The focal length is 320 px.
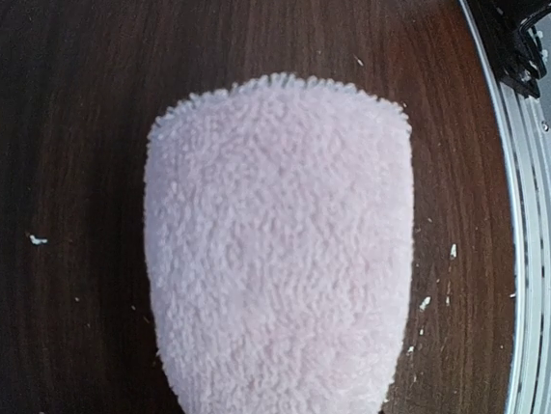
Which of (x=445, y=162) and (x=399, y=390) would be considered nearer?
(x=399, y=390)

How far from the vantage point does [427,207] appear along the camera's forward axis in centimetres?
14.3

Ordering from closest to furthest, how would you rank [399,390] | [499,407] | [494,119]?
[399,390], [499,407], [494,119]

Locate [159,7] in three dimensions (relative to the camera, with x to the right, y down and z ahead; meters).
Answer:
(-0.049, -0.086, 0.116)

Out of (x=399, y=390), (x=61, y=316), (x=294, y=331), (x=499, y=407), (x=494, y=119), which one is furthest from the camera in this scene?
(x=494, y=119)

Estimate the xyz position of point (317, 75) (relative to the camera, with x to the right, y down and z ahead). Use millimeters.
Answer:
(19, -58, 135)

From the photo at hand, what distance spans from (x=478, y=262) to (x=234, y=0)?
0.180 m

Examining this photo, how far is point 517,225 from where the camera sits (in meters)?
0.173

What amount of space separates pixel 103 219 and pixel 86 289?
2.4 cm

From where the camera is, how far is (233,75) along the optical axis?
12.1 centimetres

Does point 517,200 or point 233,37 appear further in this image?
point 517,200

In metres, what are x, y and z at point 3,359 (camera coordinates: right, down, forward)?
(-0.092, 0.050, 0.074)

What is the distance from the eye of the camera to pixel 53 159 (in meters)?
0.093

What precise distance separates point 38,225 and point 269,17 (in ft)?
0.418

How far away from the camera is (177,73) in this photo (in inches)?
4.46

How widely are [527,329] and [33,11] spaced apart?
328 millimetres

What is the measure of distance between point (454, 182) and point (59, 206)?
0.177m

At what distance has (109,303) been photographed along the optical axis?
9.2 cm

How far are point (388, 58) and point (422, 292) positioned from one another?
0.120 metres

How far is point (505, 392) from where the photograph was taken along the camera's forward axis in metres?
0.149

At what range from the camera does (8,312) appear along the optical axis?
78 mm

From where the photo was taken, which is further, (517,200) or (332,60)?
(517,200)

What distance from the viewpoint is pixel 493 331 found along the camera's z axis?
0.492ft
